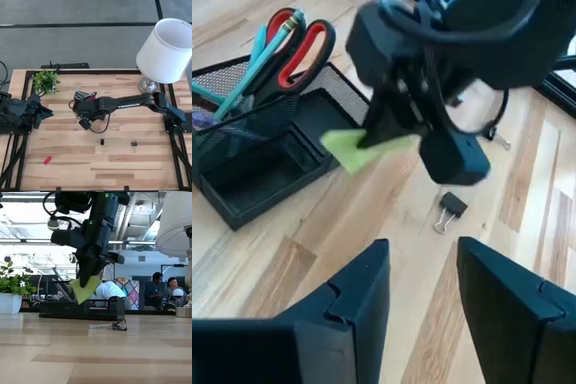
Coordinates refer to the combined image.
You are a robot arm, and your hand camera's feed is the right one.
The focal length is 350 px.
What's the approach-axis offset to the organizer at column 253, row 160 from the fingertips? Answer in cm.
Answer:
Depth-wise, along the approach, the organizer at column 253, row 160 lies in front of the fingers by 25.4 centimetres.
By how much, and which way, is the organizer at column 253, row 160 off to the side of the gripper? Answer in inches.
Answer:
Lining my fingers up with the organizer at column 253, row 160 takes a sideways move of 6.2 inches left.
